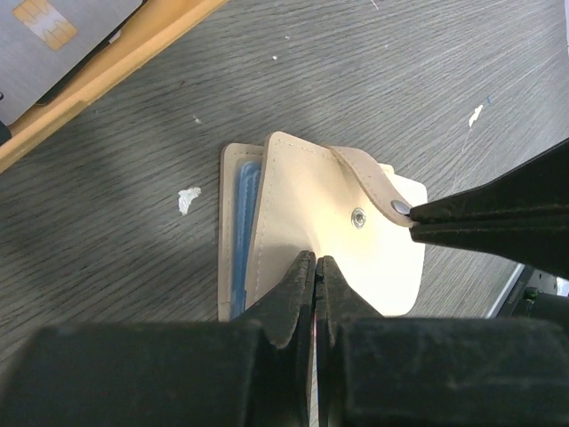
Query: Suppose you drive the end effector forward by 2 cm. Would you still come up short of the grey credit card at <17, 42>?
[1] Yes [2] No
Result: 2
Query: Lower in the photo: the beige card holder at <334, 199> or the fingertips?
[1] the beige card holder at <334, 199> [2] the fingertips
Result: 2
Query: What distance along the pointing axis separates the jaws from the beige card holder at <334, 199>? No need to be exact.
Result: 2 cm.
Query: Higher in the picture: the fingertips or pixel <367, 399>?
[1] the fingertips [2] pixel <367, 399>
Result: 1
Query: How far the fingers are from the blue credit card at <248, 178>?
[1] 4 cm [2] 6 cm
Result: 1
